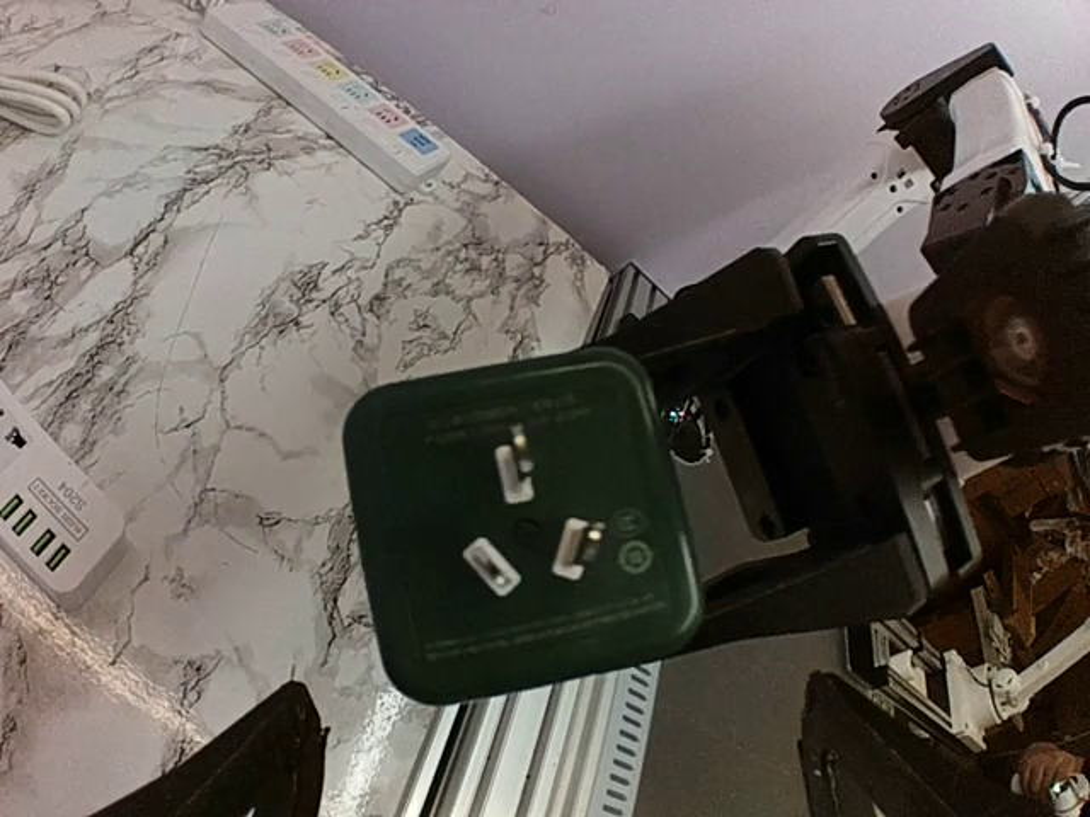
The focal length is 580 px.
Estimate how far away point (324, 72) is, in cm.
45.8
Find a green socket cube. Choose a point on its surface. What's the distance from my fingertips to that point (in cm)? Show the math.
Where the fingertips would meet: pixel (561, 719), depth ≈ 9.3 cm
Green socket cube: pixel (467, 630), depth ≈ 8.7 cm
Ahead = object depth − fingertip depth = 8.7 − 9.3 = -0.6 cm
Right of the fingertips ≈ -1.5 cm
Down from the fingertips ≈ -2.0 cm
Distance = √(ahead² + right² + down²) = √((-0.6)² + (-1.5)² + (-2.0)²) = 2.6 cm
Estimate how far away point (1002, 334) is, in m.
0.076
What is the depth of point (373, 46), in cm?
57.8
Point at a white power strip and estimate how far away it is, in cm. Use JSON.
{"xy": [256, 34], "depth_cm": 42.3}
